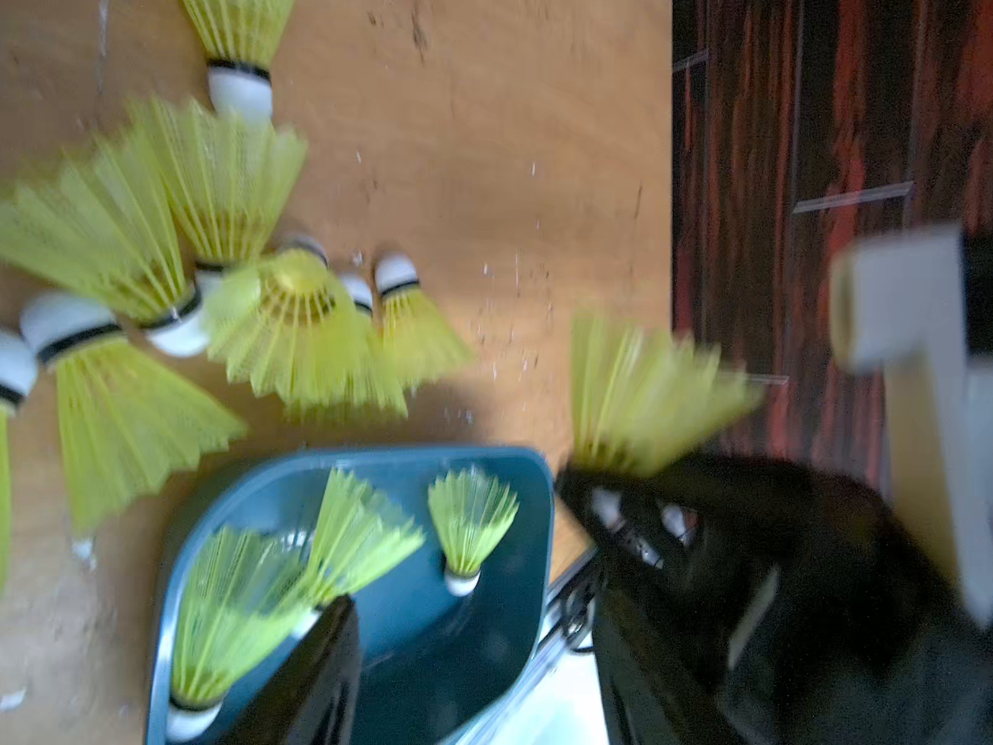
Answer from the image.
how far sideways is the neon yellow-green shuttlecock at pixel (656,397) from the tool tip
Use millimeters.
right: 69 mm
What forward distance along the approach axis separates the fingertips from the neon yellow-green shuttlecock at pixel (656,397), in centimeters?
6.8 cm
